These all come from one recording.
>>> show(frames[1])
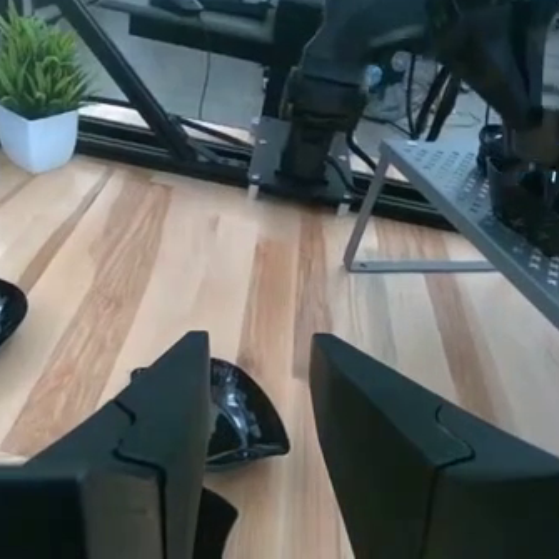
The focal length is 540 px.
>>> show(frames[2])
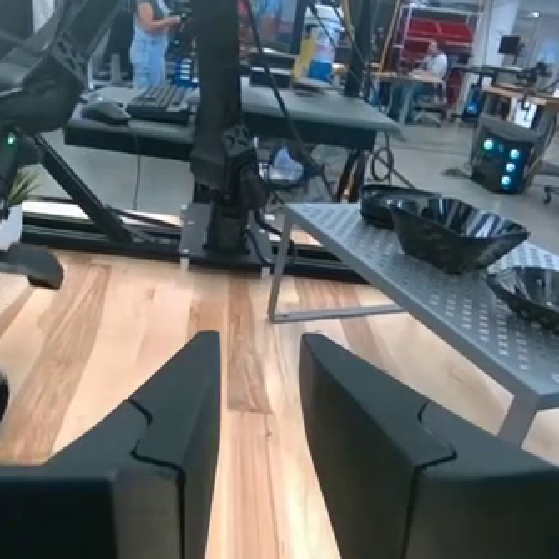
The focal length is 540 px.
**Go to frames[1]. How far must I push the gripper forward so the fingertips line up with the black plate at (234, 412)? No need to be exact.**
It's 0.19 m.

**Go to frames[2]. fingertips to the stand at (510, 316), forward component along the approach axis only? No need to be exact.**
Estimated 0.24 m.

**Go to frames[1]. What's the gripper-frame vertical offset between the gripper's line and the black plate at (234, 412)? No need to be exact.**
0.16 m down in the wrist view.

